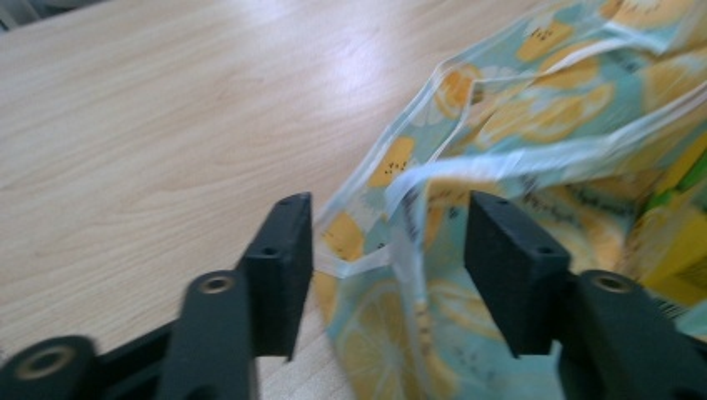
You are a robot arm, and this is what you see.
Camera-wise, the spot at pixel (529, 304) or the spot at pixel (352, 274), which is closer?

the spot at pixel (529, 304)

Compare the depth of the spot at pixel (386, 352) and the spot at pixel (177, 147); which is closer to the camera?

the spot at pixel (386, 352)

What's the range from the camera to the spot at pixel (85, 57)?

around 26.6 cm

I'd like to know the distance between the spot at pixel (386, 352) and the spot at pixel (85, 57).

around 29.6 cm

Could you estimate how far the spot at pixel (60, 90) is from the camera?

around 24.4 cm

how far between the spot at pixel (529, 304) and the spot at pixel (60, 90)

around 30.6 cm

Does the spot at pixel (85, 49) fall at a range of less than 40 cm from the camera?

yep

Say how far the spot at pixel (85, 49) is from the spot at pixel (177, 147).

around 14.6 cm

